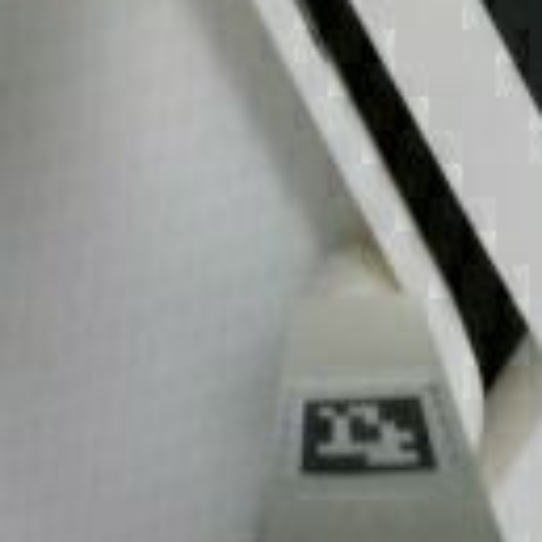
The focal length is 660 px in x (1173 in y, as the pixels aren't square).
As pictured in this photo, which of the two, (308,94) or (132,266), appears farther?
(132,266)

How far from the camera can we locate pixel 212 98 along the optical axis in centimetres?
17.7

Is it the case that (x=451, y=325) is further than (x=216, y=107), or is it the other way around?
(x=216, y=107)

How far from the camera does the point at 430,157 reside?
175 millimetres

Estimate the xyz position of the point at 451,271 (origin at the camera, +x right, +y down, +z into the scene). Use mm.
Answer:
(49, 0, 178)

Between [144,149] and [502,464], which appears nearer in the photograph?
[502,464]

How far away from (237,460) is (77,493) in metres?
0.047

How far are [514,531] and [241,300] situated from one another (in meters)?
0.079

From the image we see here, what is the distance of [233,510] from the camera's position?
0.631 feet

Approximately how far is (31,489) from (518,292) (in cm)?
13.9

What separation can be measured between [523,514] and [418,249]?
0.045 meters

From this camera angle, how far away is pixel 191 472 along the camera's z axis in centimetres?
19.2

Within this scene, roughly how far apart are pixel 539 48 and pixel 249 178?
0.258 feet

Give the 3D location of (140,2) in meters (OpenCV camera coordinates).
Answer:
(-0.033, -0.039, 0.175)

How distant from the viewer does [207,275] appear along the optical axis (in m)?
0.184

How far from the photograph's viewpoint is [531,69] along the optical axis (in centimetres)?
16.9

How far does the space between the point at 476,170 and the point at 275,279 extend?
0.193ft

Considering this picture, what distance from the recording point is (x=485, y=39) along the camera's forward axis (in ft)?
0.471

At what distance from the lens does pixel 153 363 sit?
18.9cm

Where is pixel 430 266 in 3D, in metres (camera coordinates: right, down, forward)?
(0.038, -0.001, 0.156)

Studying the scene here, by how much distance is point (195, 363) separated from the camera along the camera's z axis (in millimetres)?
188
